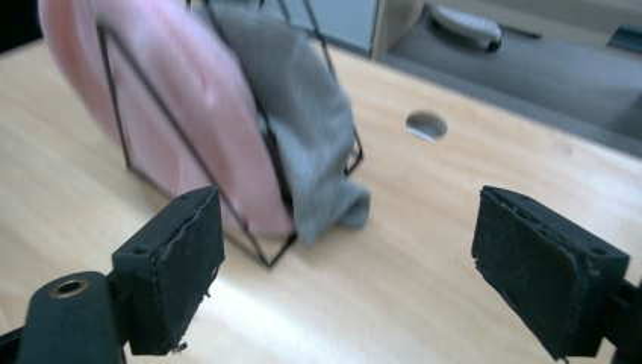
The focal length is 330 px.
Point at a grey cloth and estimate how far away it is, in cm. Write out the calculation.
Position in the image: (300, 94)
Opposite edges: (270, 123), (343, 94)
Size in pixels = sqrt((343 - 270)^2 + (123 - 94)^2) = 79 px
Actual size: about 6.0 cm
Distance from the camera = focal length * actual size / size in pixels = 330 * 6.0 / 79 = 25.1 cm
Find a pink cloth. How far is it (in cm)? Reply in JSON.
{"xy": [185, 59], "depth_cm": 17.6}
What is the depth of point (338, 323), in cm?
24.9
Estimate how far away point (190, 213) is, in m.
0.08
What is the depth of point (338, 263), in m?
0.28
